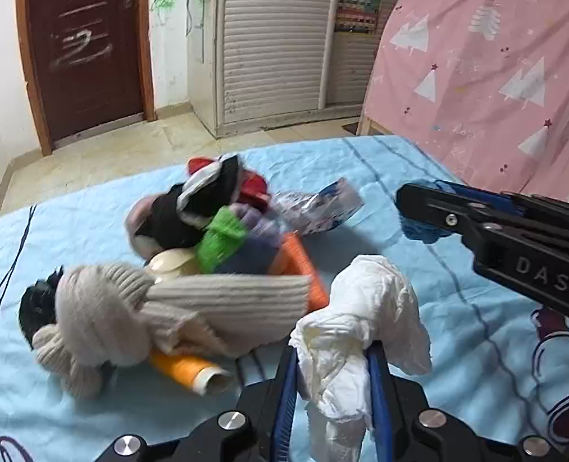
Of the surface at x=148, y=90 and the surface at x=481, y=342, nearest the camera position is the surface at x=481, y=342.
Of the surface at x=73, y=318 and the surface at x=235, y=197, nearest the camera position is the surface at x=73, y=318.
Of the surface at x=259, y=115 and the surface at x=436, y=63, nearest the camera position is the surface at x=436, y=63.
The real-world distance between the surface at x=481, y=342 and the surface at x=436, y=63 is approximately 1.5 meters.
Going straight from the surface at x=259, y=115 to the surface at x=235, y=197 covers 2.0 meters.
The range from the camera to the surface at x=301, y=56 is 2.0 meters.
